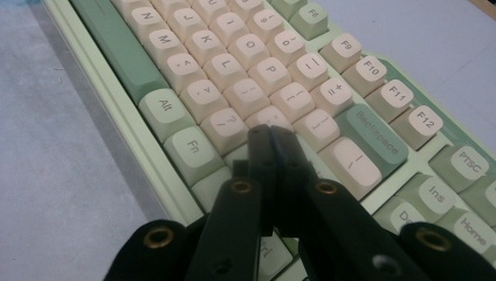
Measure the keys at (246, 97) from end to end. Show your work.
Physical size ≈ 1.7 cm
Edges: (235, 82), (256, 111)
Size in pixels = √((256 - 235)² + (111 - 82)²) = 36 px
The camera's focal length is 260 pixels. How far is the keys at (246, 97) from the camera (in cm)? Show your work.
Depth = focal length · physical size / size in pixels = 260 · 1.7 / 36 = 12.3 cm
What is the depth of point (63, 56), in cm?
14.6
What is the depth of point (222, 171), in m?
0.104
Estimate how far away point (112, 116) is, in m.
0.116
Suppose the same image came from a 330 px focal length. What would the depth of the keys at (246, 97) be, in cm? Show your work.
Depth = focal length · physical size / size in pixels = 330 · 1.7 / 36 = 15.6 cm
